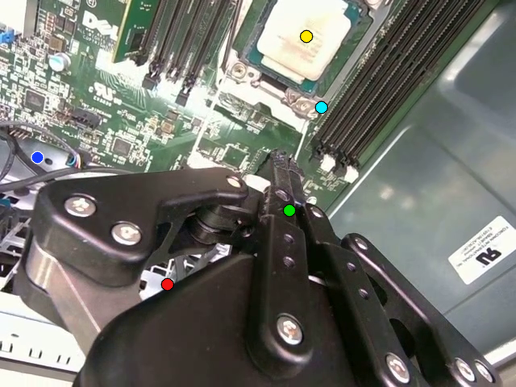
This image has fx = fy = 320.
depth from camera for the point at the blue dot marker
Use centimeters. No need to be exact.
It's roughly 24 cm from the lens.
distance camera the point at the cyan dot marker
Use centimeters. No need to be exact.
Maybe 21 cm.
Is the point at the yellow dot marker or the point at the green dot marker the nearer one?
That's the point at the green dot marker.
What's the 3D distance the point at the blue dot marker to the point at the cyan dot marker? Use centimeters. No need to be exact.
Approximately 21 cm.
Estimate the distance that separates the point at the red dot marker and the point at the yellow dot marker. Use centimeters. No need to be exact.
Straight line: 17 cm.
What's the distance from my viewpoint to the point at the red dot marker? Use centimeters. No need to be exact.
Its depth is about 20 cm.
